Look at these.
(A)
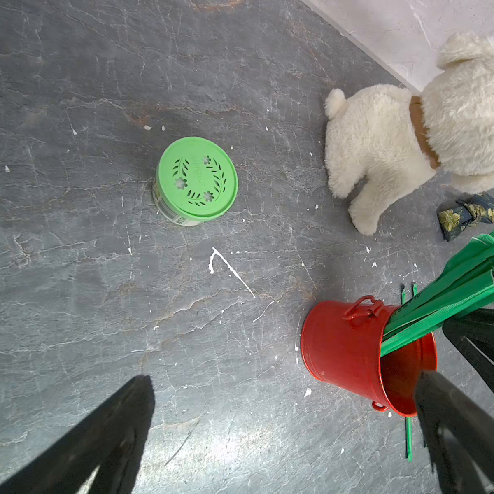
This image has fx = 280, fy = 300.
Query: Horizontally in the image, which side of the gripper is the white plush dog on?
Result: Right.
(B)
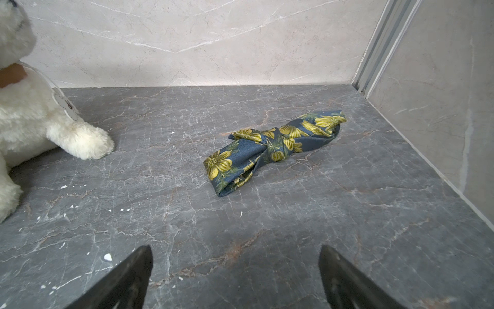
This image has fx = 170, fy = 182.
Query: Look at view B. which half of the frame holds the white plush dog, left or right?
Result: Left.
